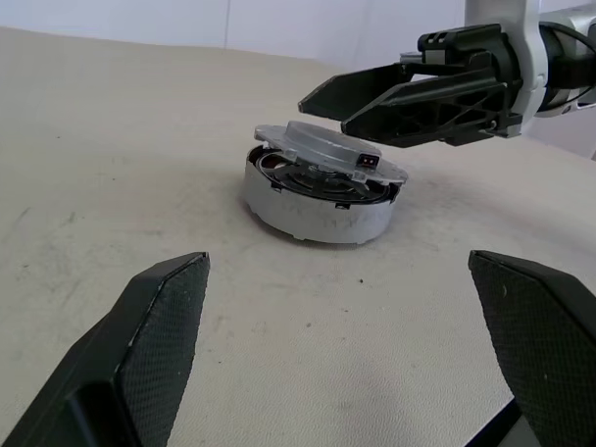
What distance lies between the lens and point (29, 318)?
0.141 metres

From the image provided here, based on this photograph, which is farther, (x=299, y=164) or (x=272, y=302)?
(x=299, y=164)

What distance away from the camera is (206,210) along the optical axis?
230 mm

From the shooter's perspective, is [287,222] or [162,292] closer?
[162,292]

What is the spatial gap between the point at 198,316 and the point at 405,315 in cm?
11.7

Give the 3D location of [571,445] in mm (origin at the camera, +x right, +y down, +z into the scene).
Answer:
(46, 38, 65)

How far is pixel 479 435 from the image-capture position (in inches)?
5.30

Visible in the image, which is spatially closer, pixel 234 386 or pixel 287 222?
pixel 234 386

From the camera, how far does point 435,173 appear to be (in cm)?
37.2

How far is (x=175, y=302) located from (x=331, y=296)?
0.114 metres

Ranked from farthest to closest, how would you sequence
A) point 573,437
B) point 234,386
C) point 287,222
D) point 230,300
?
1. point 287,222
2. point 230,300
3. point 234,386
4. point 573,437

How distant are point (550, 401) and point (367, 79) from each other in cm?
20.8

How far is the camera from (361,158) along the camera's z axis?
20.8 cm

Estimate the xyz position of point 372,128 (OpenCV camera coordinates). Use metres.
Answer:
(0.035, -0.045, 0.185)

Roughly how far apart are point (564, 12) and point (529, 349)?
227mm

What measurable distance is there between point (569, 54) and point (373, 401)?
0.671 feet

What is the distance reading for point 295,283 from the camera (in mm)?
186

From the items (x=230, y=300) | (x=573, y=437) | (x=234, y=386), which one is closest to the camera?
(x=573, y=437)

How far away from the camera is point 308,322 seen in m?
0.165

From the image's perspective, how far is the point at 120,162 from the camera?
0.264 meters

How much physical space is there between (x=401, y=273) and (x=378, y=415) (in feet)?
0.305

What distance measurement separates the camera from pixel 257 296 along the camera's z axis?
0.569 ft

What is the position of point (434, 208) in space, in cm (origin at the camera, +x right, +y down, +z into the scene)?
(10.5, -1.2, 29.9)
